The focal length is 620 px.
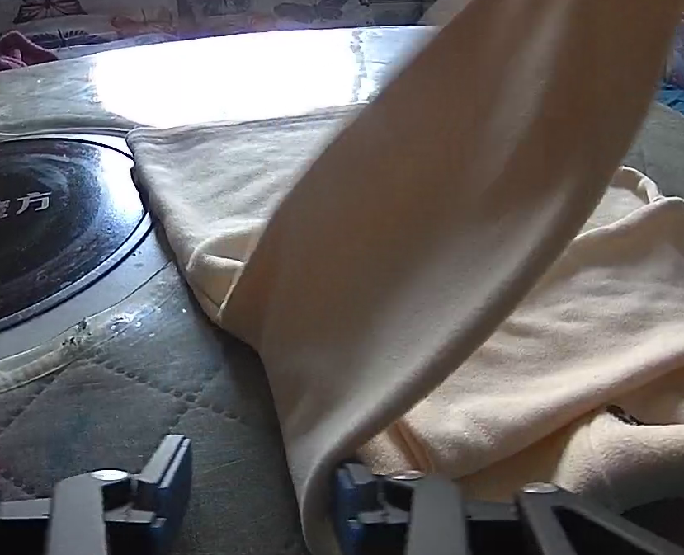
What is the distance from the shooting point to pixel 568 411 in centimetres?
17.4

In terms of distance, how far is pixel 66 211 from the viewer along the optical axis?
11.92 inches

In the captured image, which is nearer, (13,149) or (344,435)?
(344,435)

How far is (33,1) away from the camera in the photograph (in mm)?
1496

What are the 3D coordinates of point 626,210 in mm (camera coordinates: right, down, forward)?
(163, -38, 321)

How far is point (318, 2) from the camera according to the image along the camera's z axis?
184.7 centimetres

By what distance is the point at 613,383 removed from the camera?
7.18 inches

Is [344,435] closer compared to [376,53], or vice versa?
[344,435]

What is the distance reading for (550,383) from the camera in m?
0.19

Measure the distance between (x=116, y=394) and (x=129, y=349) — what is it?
0.02 meters

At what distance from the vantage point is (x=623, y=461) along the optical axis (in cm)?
14.4

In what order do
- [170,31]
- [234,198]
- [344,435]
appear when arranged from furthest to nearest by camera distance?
[170,31] → [234,198] → [344,435]

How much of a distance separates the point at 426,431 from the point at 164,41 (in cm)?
171.2

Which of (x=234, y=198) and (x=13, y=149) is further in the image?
(x=13, y=149)

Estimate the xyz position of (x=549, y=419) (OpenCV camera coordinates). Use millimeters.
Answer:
(63, 41, 172)

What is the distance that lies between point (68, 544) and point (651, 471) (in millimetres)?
137

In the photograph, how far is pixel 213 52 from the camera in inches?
22.25

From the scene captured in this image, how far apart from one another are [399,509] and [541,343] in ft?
0.42

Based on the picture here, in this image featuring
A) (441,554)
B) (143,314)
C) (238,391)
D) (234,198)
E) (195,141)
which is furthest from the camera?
(195,141)

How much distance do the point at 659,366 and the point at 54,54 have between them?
158.9 centimetres

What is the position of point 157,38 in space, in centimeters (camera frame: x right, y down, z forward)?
(-51.8, -70.1, 162.4)

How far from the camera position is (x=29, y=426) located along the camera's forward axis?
0.18 meters
